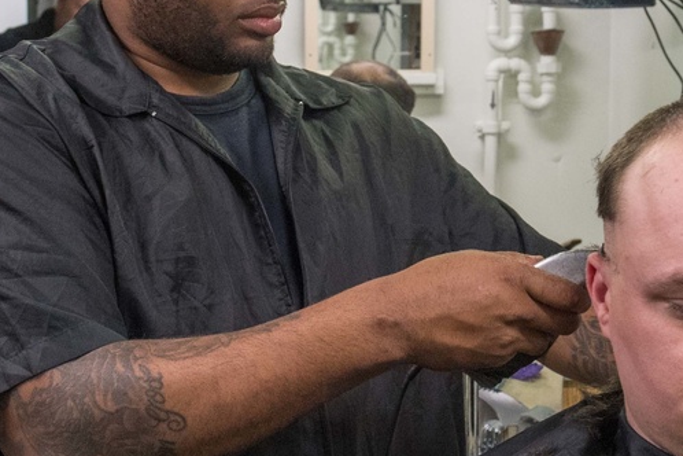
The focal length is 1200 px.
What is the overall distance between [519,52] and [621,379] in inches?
59.6

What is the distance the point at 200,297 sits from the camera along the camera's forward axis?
5.12 feet

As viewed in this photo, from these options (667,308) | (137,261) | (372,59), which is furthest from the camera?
(372,59)

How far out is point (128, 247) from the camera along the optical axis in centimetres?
154

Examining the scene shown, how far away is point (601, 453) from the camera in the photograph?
1541mm

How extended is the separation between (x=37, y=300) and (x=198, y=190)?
11.2 inches

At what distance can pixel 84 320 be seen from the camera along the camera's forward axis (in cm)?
139

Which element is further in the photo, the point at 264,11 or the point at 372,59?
the point at 372,59

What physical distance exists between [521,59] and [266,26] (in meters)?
1.31

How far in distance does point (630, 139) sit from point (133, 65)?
26.4 inches

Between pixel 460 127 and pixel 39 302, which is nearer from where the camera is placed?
pixel 39 302

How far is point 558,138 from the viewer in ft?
9.23

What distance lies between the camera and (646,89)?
280cm

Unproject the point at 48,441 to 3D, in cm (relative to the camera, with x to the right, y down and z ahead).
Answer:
(-31, 23, 134)

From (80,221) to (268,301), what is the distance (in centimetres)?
27

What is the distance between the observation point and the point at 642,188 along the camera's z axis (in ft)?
4.31

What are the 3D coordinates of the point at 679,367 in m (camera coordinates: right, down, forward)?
(0.36, 0.15, 1.28)

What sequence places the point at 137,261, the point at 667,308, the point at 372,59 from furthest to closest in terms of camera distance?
the point at 372,59, the point at 137,261, the point at 667,308

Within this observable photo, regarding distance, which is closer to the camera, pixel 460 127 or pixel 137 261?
pixel 137 261

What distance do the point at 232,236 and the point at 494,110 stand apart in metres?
1.36

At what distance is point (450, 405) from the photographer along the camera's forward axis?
5.76 ft

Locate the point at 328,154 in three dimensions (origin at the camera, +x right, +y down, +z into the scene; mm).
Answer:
(-18, -106, 1739)

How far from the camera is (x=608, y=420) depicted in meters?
1.56
